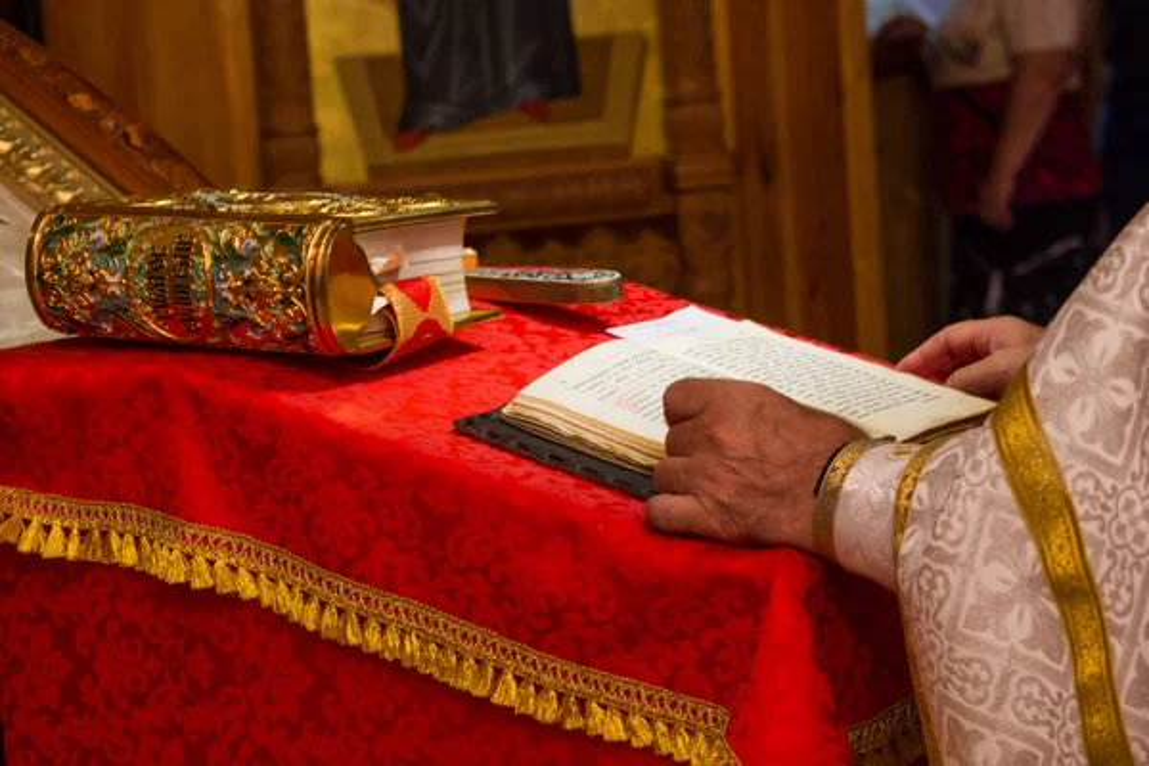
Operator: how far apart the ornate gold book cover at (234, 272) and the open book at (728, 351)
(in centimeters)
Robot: 35 centimeters
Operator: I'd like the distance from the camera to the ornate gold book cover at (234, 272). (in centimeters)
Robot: 167 centimeters
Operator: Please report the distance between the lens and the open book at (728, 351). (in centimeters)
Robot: 174 centimeters
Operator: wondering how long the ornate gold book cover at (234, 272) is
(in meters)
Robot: 0.30 meters
